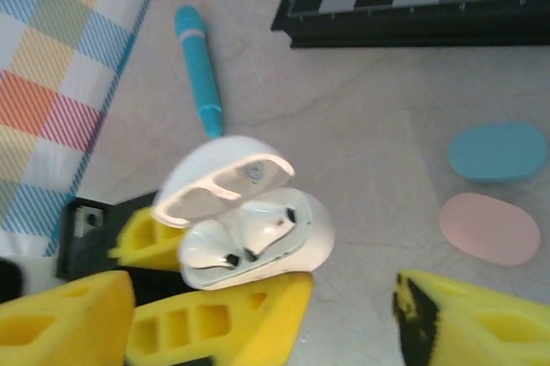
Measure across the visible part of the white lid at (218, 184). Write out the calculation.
Actual span ~ 2.2 cm
Edges: (201, 146), (230, 208)
Span in pixels = sqrt((230 - 201)**2 + (208 - 146)**2) = 68 px
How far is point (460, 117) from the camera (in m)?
0.307
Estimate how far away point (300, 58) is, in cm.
44.0
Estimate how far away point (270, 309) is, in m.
0.111
